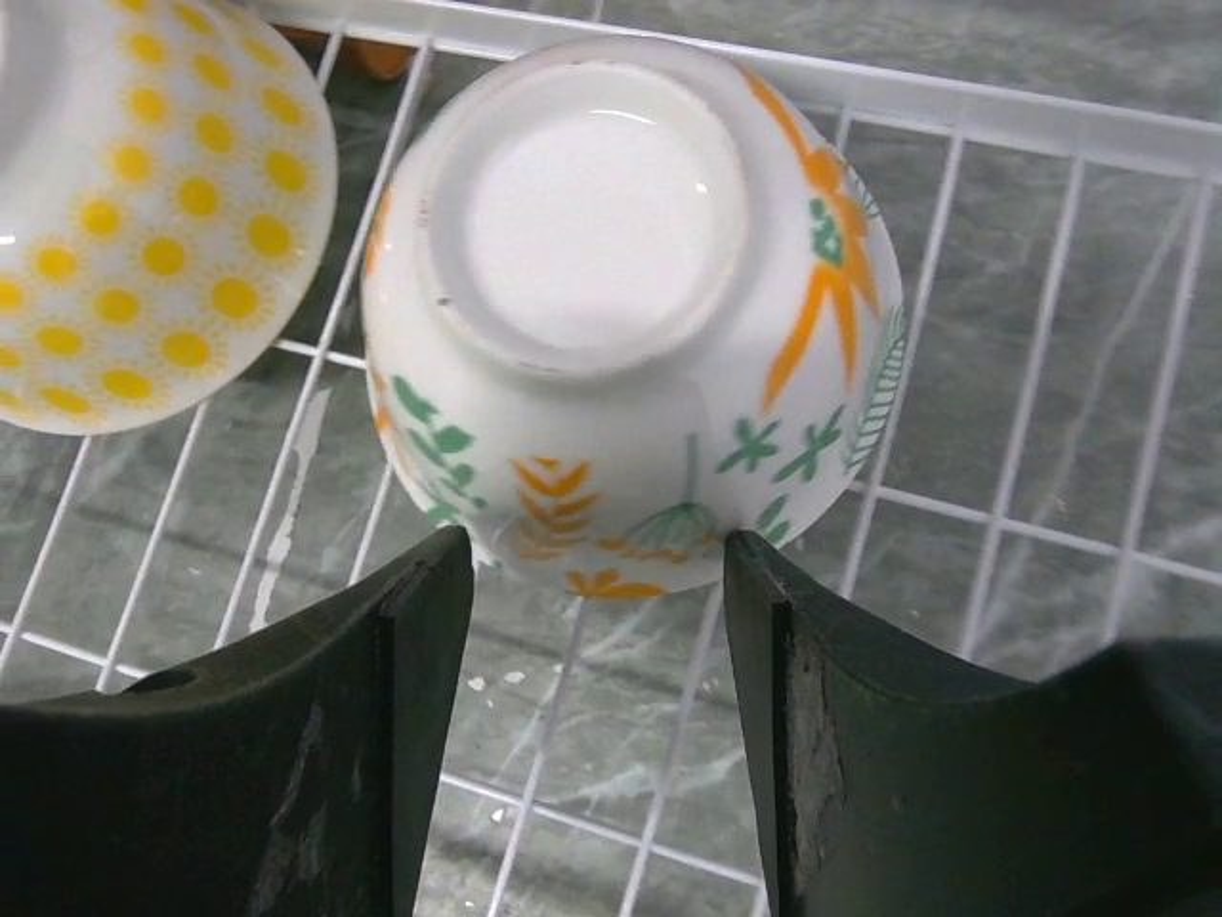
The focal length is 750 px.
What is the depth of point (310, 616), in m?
0.098
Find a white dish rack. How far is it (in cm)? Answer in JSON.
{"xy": [1083, 134], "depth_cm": 16.2}
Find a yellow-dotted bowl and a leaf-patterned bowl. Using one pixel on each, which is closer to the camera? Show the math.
Yellow-dotted bowl: at (167, 138), depth ~ 15.1 cm
Leaf-patterned bowl: at (634, 316), depth ~ 12.0 cm
Comparison: 12.0 < 15.1
Closer to the camera: leaf-patterned bowl
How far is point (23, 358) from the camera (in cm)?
15.7
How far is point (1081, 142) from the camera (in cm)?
16.3
